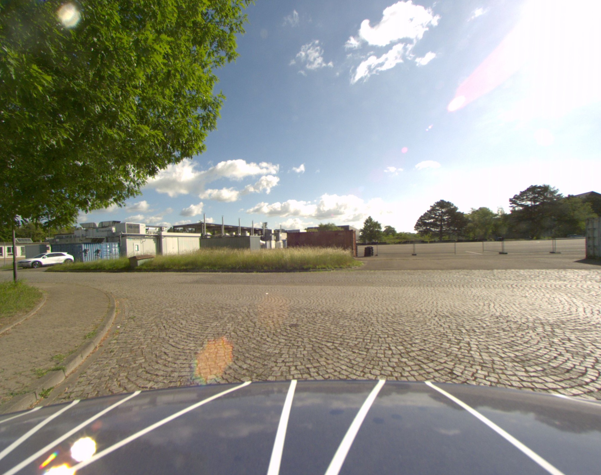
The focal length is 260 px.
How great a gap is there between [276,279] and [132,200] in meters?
6.94

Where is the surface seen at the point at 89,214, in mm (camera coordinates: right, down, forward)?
(-5778, -626, 7032)

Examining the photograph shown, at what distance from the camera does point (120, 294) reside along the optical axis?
394 inches

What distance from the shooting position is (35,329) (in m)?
5.24

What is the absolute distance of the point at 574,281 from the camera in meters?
9.30

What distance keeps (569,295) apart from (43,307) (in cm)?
1477

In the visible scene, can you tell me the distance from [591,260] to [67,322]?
24934 mm

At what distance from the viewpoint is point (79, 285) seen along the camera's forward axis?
521 inches

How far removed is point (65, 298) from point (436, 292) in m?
12.3

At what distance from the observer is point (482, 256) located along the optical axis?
20.9m

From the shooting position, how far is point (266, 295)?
8530mm

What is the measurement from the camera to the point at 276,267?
16.7m

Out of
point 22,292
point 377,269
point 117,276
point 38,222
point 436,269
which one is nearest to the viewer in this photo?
point 38,222

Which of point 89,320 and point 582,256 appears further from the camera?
point 582,256

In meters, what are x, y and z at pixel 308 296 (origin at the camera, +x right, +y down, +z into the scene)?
(0.24, 1.84, 7.96)

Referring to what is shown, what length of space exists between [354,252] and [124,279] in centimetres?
1728

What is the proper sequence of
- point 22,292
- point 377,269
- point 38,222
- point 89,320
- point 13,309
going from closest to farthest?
point 38,222 → point 89,320 → point 13,309 → point 22,292 → point 377,269

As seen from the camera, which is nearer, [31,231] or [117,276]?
[31,231]

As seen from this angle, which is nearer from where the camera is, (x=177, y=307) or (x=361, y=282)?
(x=177, y=307)

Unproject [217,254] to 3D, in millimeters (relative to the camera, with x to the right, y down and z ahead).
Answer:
(-6370, 1316, 19635)

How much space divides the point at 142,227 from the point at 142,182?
3911cm

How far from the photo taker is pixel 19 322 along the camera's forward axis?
564 centimetres

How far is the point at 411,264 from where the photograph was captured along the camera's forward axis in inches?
662
